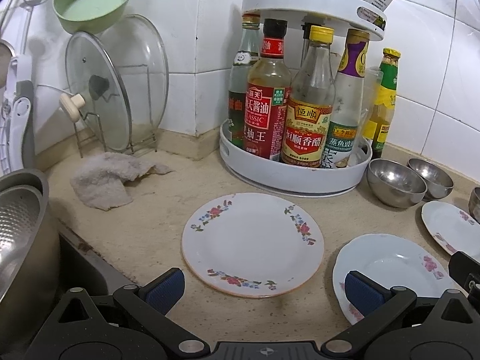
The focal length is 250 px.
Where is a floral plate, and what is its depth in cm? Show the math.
Pixel: (247, 244)
Edges: (182, 245), (323, 245)
Size in the image = 323 − 182 = 141 px
True size ≈ 17.1 cm
Distance from the camera = focal length × true size / size in the image = 250 × 17.1 / 141 = 30.3 cm
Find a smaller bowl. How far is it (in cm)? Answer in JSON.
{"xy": [435, 190], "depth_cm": 40.7}
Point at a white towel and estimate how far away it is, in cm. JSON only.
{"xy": [97, 182], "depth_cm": 33.7}
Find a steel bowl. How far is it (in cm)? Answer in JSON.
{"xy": [394, 178], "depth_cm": 42.7}
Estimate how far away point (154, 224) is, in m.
0.32
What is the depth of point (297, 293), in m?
0.26
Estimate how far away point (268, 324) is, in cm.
23.0
